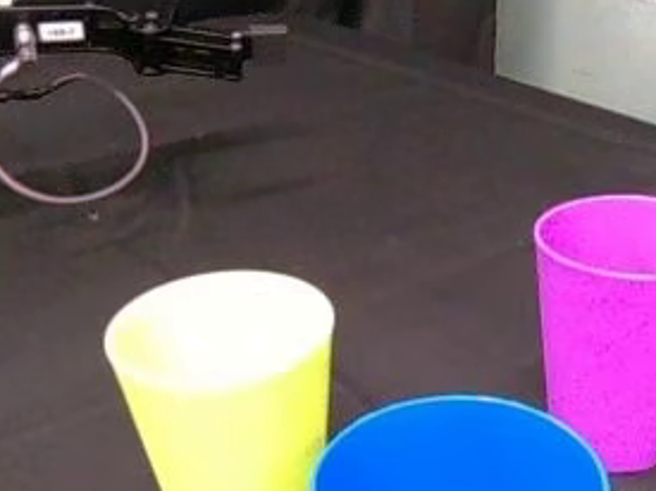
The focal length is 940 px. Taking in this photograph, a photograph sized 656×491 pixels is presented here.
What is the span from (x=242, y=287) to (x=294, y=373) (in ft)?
0.181

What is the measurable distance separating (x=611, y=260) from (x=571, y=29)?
2.549ft

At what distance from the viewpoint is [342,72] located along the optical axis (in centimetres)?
79.6

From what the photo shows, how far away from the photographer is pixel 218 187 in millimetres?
584

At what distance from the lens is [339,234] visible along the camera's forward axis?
1.679 ft

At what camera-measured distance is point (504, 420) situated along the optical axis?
22.0 centimetres

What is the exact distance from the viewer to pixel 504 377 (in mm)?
377

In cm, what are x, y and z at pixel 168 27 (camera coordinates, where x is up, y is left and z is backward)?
(10.5, 7.8, -48.5)

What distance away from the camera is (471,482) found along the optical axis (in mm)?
229

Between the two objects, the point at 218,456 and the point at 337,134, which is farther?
the point at 337,134

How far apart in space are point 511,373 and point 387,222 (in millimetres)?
160

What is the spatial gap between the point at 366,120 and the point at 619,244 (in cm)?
37.0

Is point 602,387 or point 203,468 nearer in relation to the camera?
point 203,468

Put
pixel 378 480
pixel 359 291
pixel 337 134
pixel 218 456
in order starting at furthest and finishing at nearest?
pixel 337 134 → pixel 359 291 → pixel 218 456 → pixel 378 480

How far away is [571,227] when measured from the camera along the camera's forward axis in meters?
0.328

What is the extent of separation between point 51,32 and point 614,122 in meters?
0.366

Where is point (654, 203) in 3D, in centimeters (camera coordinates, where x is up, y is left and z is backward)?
(1.4, -11.3, -32.5)

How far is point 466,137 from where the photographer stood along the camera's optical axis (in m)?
0.641

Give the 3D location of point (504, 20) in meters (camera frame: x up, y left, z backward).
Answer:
(0.262, -0.209, -1.147)

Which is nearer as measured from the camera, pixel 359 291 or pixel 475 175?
pixel 359 291

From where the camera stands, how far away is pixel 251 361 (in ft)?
0.970

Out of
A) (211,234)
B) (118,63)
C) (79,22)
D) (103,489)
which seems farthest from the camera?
(118,63)

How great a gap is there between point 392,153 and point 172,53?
0.575ft
